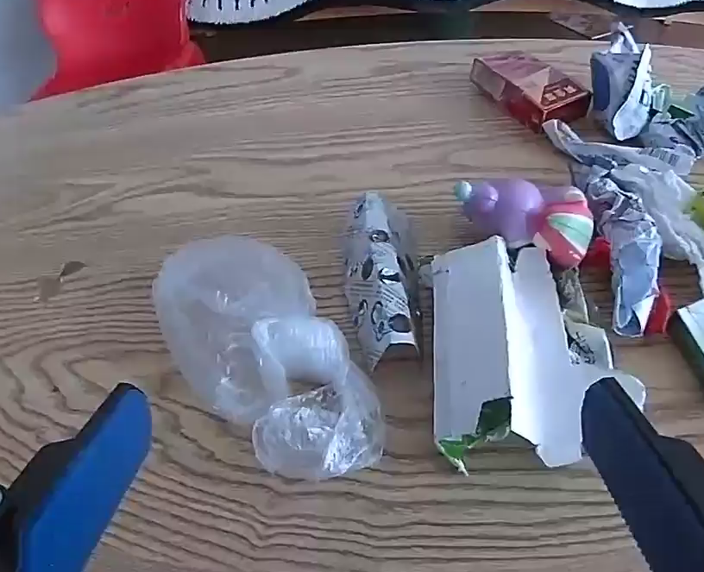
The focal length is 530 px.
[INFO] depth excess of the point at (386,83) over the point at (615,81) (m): 0.105
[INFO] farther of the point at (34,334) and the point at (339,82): point at (339,82)
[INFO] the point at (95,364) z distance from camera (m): 0.277
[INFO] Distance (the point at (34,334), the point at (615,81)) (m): 0.434
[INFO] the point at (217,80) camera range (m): 0.474
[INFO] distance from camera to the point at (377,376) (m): 0.258
